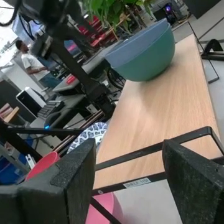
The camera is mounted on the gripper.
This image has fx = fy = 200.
| the green bowl near (149,59) side relative to gripper (left/right) | right |
| fingertip advance needed to reach the green bowl near (149,59) (inches) | 14.2 |
| Fingers up or down in cam image for the green bowl near (149,59) | up |
